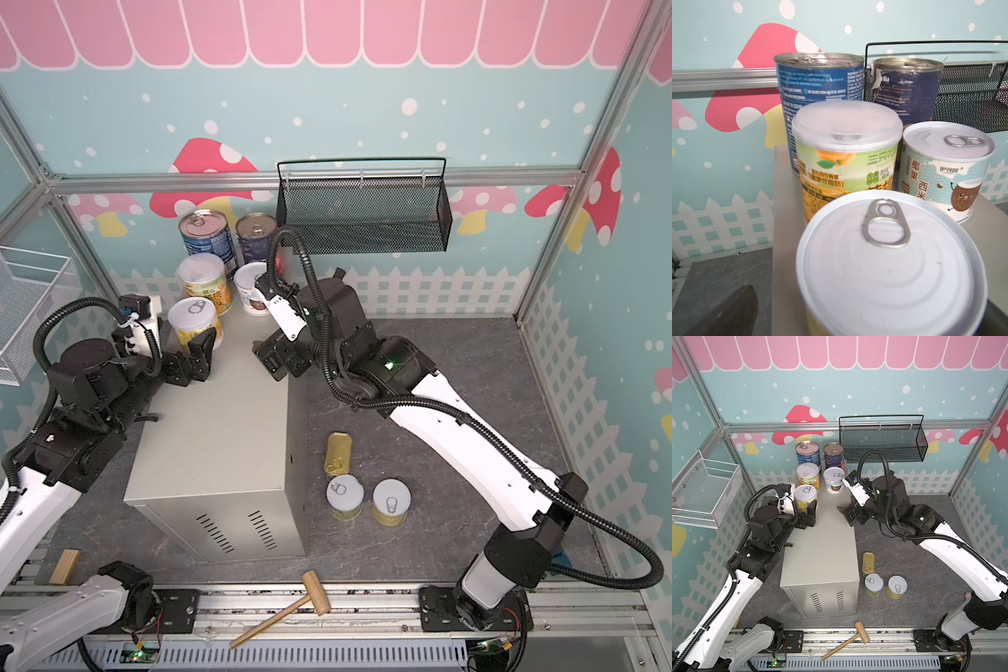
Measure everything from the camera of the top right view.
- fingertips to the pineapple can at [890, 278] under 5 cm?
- yep
